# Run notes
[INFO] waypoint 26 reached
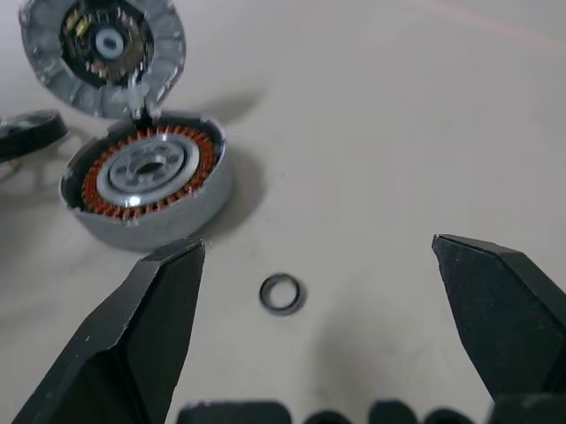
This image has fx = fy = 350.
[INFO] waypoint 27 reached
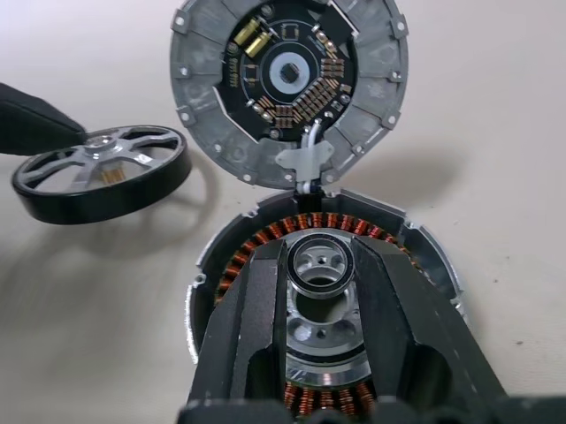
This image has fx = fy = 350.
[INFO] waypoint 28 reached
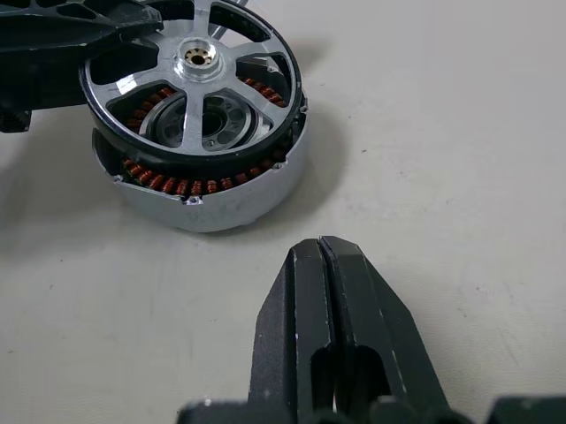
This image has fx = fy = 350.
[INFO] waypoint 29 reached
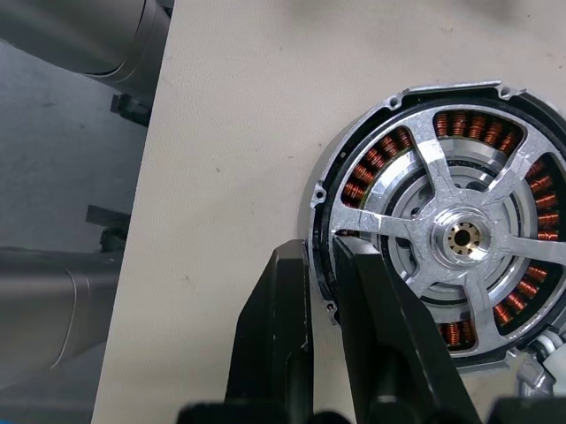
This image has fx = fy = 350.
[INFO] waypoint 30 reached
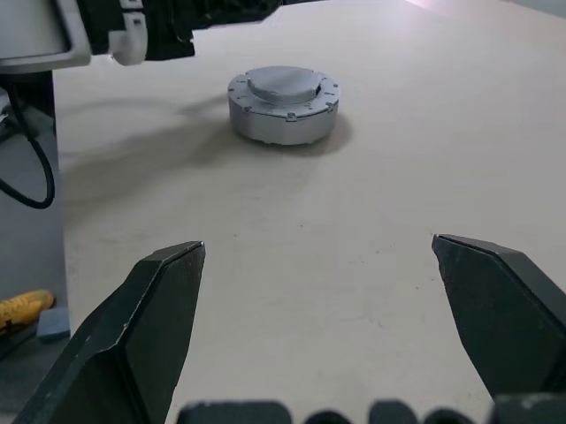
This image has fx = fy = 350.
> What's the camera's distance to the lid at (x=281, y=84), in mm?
The camera is 303 millimeters from the lid at (x=281, y=84).
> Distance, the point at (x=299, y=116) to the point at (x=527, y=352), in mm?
Around 243 millimeters, point to point.
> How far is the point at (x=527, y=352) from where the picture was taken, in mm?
Roughly 66 millimeters.
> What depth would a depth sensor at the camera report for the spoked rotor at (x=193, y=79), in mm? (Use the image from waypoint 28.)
The spoked rotor at (x=193, y=79) sits about 139 millimeters away.
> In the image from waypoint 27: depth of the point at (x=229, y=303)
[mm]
It's about 72 millimeters away.
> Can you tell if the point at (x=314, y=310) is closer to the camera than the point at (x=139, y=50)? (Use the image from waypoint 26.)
Yes
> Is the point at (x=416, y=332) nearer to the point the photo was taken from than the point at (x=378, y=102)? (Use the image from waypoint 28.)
Yes
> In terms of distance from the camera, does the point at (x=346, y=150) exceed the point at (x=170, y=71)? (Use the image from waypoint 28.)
Yes
